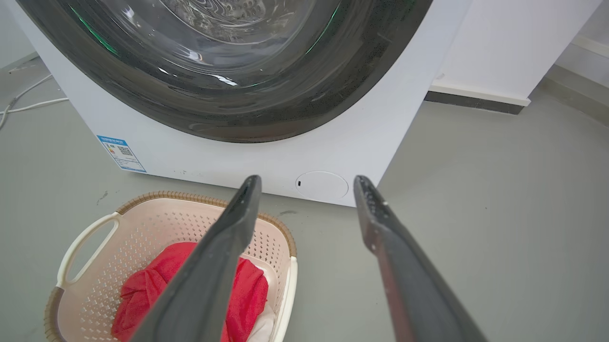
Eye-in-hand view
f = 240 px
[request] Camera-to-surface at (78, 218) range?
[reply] 52.4 cm
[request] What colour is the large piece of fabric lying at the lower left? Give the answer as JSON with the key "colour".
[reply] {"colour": "red"}
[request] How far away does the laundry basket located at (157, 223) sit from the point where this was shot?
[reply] 42.9 cm
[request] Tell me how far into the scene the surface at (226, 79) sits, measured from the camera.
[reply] 33.3 cm
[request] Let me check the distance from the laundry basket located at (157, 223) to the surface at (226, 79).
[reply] 29.6 cm
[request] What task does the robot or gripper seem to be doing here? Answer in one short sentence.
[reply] It seems to be doing the laundry, moving clothes between a basket and a washing machine.
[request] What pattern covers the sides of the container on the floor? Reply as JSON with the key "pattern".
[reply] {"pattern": "small round holes"}
